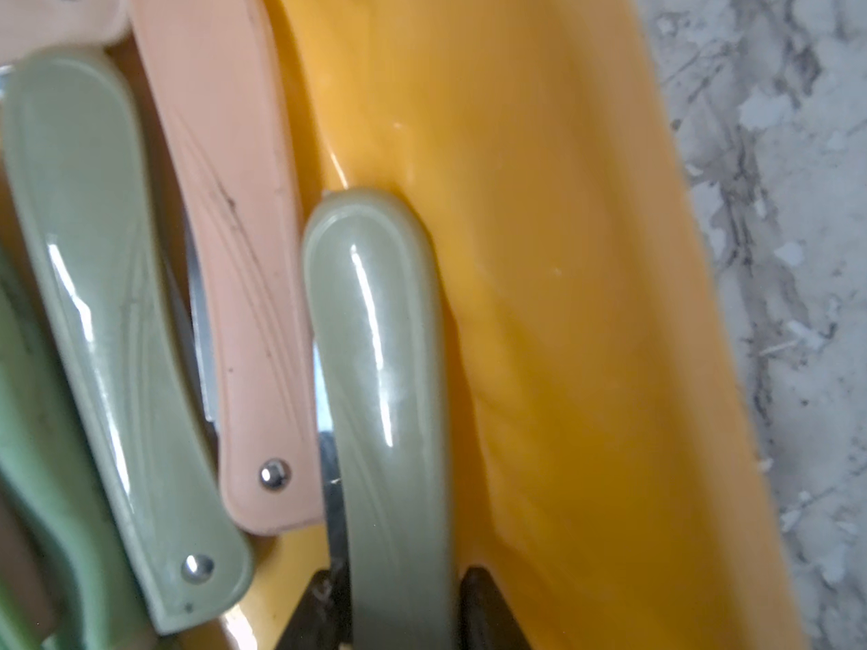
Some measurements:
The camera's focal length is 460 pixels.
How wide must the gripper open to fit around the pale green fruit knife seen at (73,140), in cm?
1.9 centimetres

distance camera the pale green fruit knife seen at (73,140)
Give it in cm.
7.4 centimetres

